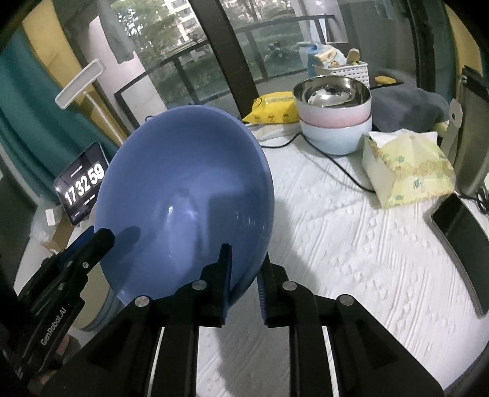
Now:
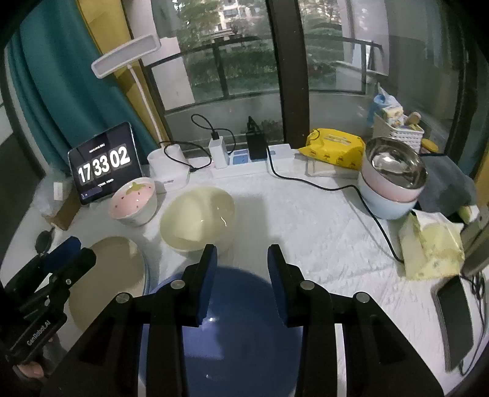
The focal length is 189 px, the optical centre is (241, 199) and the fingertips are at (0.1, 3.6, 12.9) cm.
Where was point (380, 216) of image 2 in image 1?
[335, 153]
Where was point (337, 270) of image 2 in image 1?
[294, 217]
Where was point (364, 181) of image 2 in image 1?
[303, 121]
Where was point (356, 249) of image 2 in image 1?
[314, 192]
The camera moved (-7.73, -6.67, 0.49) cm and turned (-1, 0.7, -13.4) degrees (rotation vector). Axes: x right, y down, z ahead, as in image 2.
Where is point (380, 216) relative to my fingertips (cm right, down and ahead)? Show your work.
Same point in image 1: (335, 153)
Lens distortion: too large to triangulate
Depth by eye ≈ 24.1 cm
Right of the camera ≈ 22.0 cm
Down from the camera ≈ 2.7 cm
From the fingertips = (right, down, depth) - fingertips = (22.0, 2.7, 24.1) - (0.1, 3.6, 12.9) = (21.9, -0.9, 11.2) cm
Between the fingers? no
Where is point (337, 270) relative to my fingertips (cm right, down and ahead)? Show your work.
Same point in image 1: (294, 217)
Lens distortion: too large to triangulate
Depth by eye ≈ 22.7 cm
Right of the camera ≈ 13.4 cm
Down from the camera ≈ 9.9 cm
From the fingertips = (right, down, depth) - fingertips = (13.4, 9.9, 22.7) - (0.1, 3.6, 12.9) = (13.3, 6.3, 9.8) cm
Between the fingers? no
